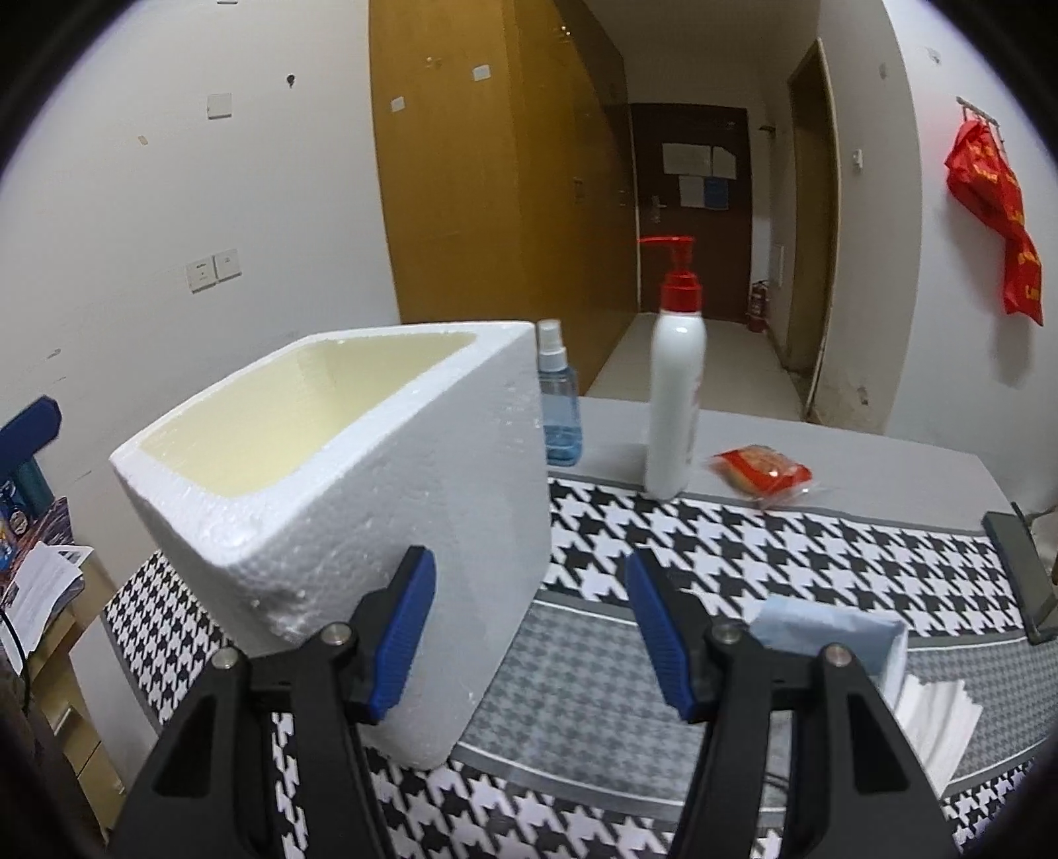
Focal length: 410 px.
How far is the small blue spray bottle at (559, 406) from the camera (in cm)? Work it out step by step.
Physical span ≈ 13.2 cm
Opposite edges: (551, 319), (566, 467)
Span in pixels = √((566 − 551)² + (467 − 319)²) = 149 px
Distance from the camera = focal length × physical span ÷ span in pixels = 410 × 13.2 ÷ 149 = 36.3 cm
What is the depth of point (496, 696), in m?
0.191
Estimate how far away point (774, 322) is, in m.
2.639
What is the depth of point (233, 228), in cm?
78.4
